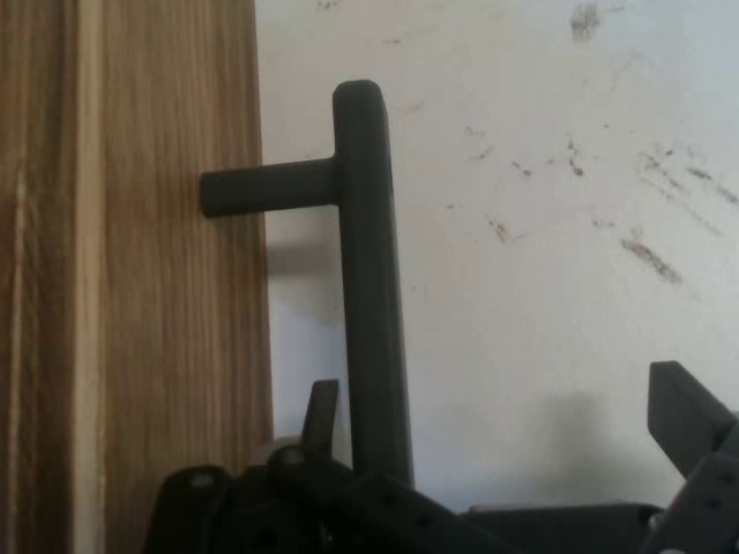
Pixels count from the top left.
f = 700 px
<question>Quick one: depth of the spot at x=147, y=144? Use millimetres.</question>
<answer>172 millimetres</answer>
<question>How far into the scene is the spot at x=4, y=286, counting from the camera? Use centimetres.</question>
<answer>13 centimetres</answer>
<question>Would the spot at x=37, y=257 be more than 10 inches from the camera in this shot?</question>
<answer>No</answer>
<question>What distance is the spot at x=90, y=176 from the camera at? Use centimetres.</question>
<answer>15 centimetres</answer>
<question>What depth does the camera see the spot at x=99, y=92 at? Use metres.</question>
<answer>0.15 metres</answer>
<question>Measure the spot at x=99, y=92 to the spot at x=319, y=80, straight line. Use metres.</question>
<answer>0.13 metres</answer>
